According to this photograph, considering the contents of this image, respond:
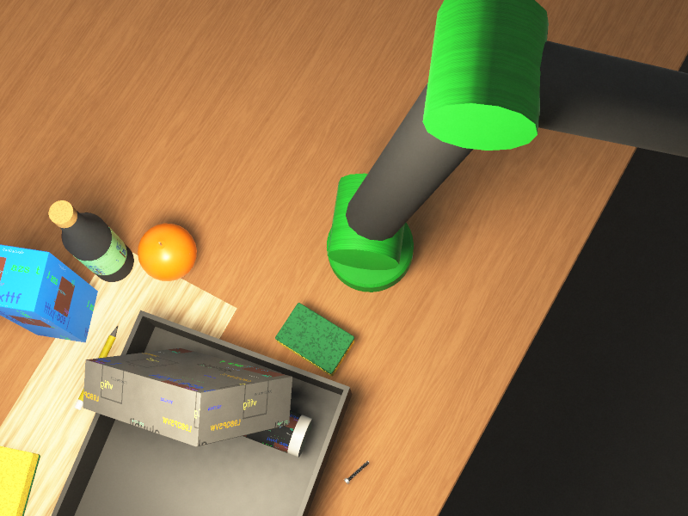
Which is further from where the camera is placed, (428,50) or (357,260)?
(428,50)

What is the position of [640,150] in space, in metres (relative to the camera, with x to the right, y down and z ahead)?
(0.722, -0.261, 2.348)

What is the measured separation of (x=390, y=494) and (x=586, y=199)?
0.501 meters

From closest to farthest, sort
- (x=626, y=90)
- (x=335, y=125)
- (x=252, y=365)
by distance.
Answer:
(x=626, y=90), (x=252, y=365), (x=335, y=125)

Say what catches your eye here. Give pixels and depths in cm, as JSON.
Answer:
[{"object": "bottle", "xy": [92, 242], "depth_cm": 123.4}, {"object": "box", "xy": [45, 294], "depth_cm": 118.6}]

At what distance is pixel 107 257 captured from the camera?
1.285 metres

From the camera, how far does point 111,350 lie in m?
1.355

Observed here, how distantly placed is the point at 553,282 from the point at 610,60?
589 millimetres

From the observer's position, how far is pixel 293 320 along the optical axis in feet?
4.350

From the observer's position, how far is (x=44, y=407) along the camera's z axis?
4.388 feet

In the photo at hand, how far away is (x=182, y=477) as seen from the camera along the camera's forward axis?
4.266ft

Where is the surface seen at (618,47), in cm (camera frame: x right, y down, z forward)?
(41.2, -31.5, 144.4)

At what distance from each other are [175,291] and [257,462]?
0.884 feet

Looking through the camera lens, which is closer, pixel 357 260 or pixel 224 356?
pixel 357 260

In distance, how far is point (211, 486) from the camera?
4.250ft

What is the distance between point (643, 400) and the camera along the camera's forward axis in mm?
2188

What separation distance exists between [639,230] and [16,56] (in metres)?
1.475

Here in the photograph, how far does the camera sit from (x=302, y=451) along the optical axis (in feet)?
4.242
